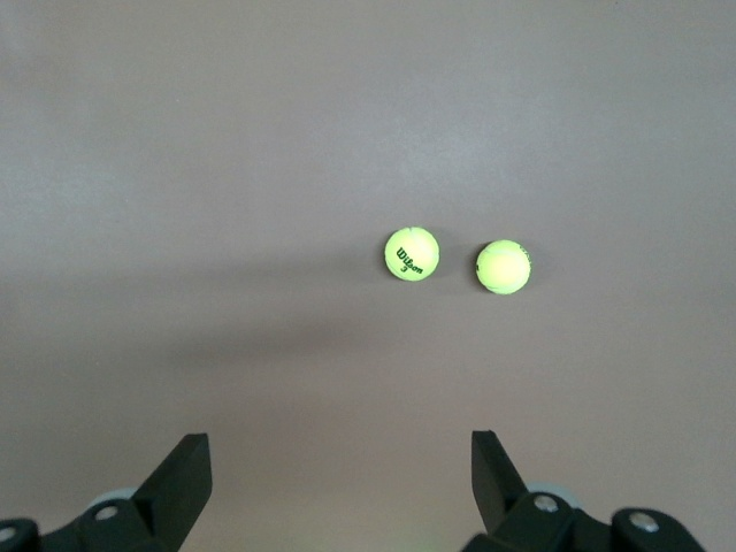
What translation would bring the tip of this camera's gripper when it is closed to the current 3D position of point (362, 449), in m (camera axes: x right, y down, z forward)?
(-0.001, 0.188, 0.477)

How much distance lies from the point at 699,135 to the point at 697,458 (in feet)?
1.49

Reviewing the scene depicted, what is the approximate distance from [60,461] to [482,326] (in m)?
0.64

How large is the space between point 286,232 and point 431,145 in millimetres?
219

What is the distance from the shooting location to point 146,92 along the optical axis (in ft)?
1.83

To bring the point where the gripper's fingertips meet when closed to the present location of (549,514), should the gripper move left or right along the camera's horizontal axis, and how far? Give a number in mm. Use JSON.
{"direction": "right", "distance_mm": 51}

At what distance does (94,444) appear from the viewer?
64.3 centimetres

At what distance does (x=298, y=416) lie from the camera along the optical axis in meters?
0.63

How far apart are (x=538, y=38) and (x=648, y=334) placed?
41.7 centimetres

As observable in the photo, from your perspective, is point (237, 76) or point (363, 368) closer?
point (237, 76)

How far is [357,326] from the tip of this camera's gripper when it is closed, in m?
0.45

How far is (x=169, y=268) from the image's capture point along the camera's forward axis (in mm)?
598

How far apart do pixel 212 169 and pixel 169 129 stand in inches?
2.87

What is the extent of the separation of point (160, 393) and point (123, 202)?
0.883 ft

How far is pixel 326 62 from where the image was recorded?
55.2 centimetres

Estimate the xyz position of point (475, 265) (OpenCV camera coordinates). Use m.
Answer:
(0.140, -0.017, 0.594)

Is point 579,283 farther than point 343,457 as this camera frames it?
No

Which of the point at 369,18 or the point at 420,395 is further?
the point at 420,395

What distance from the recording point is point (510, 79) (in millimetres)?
554

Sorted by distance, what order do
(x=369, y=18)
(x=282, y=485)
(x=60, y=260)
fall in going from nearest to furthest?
1. (x=369, y=18)
2. (x=60, y=260)
3. (x=282, y=485)

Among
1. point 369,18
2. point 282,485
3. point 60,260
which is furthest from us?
point 282,485

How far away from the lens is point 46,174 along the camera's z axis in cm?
57.7

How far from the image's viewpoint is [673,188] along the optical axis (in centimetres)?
57.4

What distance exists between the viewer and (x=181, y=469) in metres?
0.13

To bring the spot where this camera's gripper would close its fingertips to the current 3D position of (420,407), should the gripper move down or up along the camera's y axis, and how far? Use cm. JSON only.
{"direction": "down", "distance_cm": 12.4}

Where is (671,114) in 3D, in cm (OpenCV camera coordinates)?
(38.1, -20.7, 55.9)

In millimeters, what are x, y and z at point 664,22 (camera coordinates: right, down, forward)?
(360, -313, 541)
